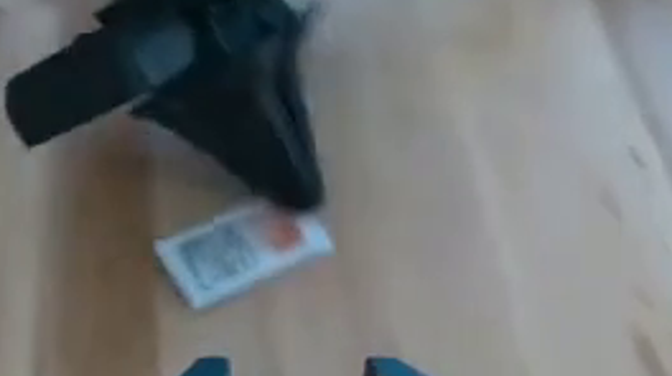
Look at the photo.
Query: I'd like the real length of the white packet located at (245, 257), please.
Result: 2.5 inches.
